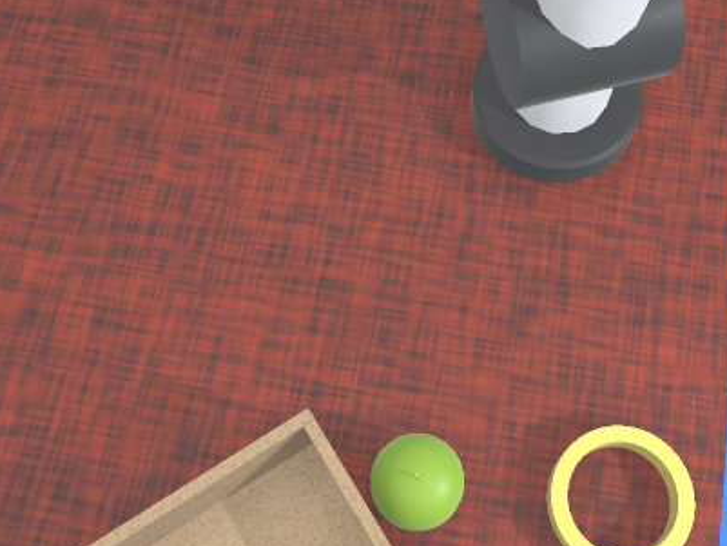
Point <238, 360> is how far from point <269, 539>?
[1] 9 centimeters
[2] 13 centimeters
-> 2
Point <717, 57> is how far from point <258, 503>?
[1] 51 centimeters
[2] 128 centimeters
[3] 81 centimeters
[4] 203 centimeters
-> 1
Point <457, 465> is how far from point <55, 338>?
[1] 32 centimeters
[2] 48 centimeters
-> 1
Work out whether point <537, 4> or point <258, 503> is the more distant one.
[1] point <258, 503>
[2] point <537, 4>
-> 1
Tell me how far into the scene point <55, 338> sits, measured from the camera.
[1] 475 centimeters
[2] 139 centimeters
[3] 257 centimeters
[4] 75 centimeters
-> 4
